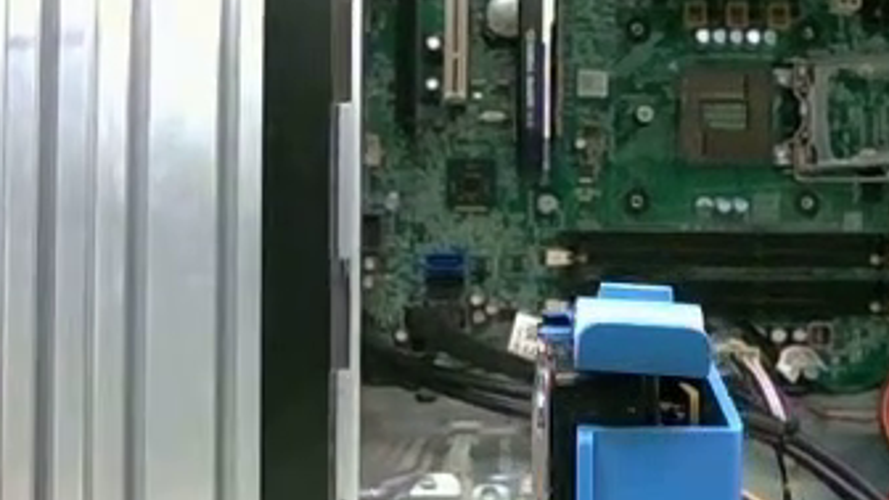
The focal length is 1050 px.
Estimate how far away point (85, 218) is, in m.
0.457
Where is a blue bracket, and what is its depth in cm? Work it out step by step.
Position in the image: (654, 485)
Endpoints: (576, 461), (743, 462)
Size in pixels = sqrt((743 - 576)^2 + (462 - 461)^2) = 167 px
Actual size: about 2.0 cm
Depth = focal length * actual size / size in pixels = 1050 * 2.0 / 167 = 12.6 cm
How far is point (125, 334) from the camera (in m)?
0.456
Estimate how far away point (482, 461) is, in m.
0.371
